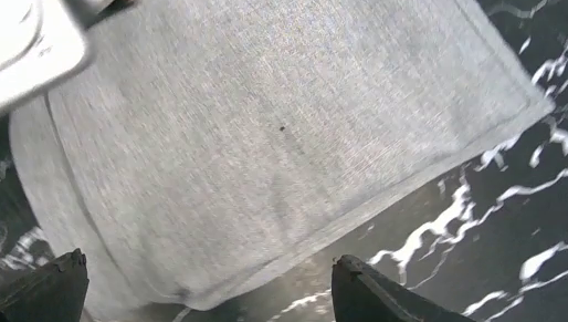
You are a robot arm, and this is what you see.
Input: Estimate how far from the lens the point at (3,83) is. Report lengths in m. Tell me briefly.
Output: Roughly 0.125 m from the viewpoint.
Input: For this image, determine the depth of the point at (92,76). Report lengths in m. Tell me briefly.
Output: Looks like 0.270 m.
Input: What's farther from the viewpoint: the point at (69,96) or the point at (509,122)? Answer in a sentence.
Output: I'd go with the point at (509,122).
